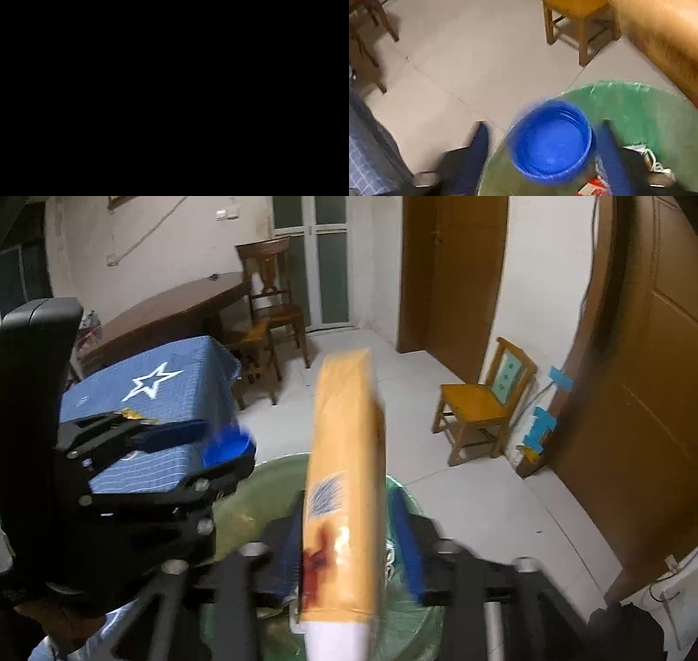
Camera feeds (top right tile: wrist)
the blue bottle cap at (551, 146) - width ... 0.038 m
